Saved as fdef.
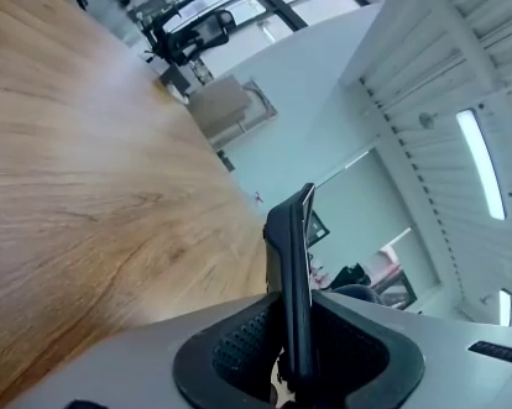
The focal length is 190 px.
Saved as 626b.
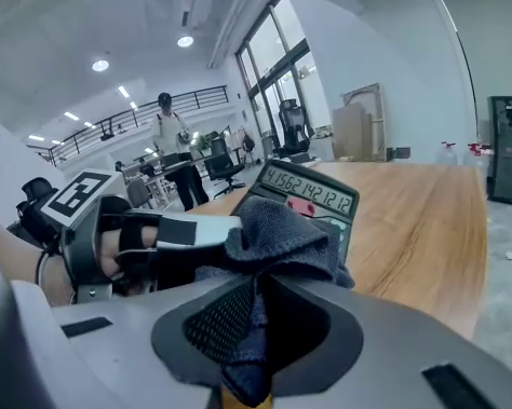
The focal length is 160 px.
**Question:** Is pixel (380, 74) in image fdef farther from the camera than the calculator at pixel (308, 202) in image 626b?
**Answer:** yes

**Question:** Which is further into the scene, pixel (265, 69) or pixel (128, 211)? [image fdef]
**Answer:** pixel (265, 69)

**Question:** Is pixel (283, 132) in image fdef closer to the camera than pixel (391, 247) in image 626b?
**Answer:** no

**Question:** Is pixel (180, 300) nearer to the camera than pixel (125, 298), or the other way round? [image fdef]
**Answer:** pixel (125, 298)

